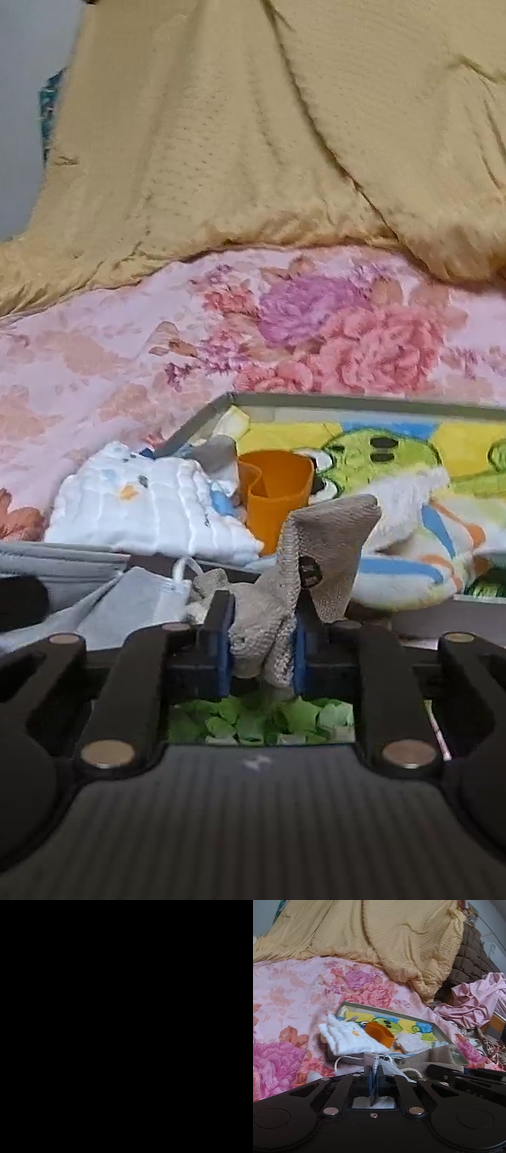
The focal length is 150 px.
Prompt: What's the as-the-crow-flies distance from the quilt @ (274,993) to the spot at pixel (303,1021)? Report lengths in centimetres.
Response: 11.8

Prompt: is the quilt @ (274,993) closer than 40 cm to the camera
(yes/no)
Response: yes

Prompt: Depth of the spot at pixel (338,968) from the viewer? Report lengths in centimetres.
Response: 57.1

Prompt: How far into the scene is the spot at pixel (340,1121), counting from the camera? Report lengths in centimetres.
Response: 5.1

